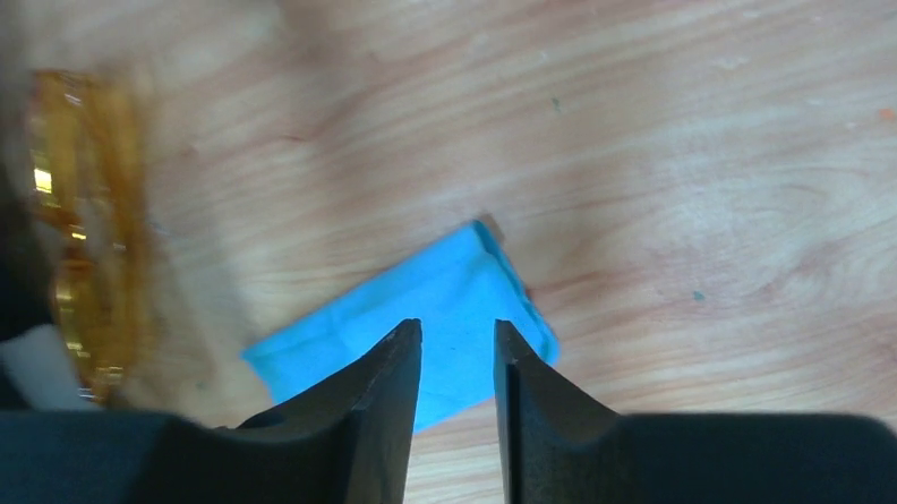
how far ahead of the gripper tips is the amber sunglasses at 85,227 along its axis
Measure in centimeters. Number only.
7.8

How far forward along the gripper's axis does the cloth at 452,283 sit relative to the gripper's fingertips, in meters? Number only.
0.037

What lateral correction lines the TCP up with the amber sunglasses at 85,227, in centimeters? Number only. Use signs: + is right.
-17.7

